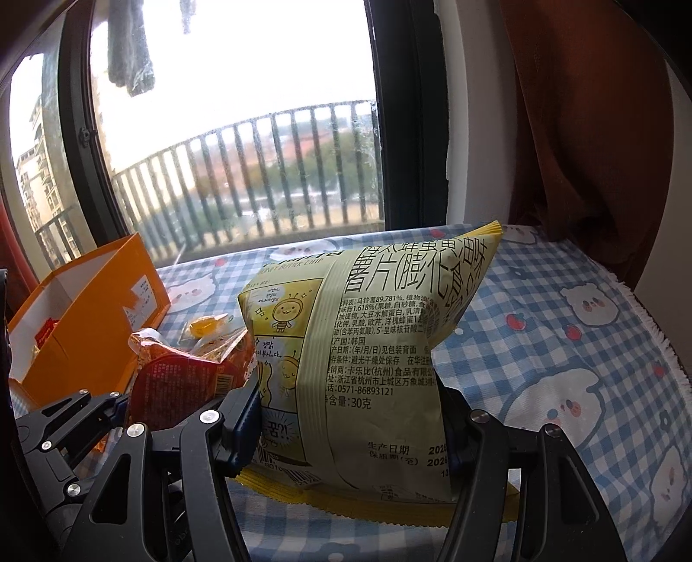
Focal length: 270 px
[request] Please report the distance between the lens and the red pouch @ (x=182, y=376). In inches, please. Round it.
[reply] 5
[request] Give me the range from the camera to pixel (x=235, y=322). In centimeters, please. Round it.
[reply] 28
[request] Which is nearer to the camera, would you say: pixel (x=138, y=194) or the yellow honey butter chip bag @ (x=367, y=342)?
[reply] yellow honey butter chip bag @ (x=367, y=342)
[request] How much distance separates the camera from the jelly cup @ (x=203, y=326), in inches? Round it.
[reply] 10
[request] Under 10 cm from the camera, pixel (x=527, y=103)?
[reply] No.
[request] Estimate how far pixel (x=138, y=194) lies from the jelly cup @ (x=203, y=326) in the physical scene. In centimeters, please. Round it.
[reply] 56
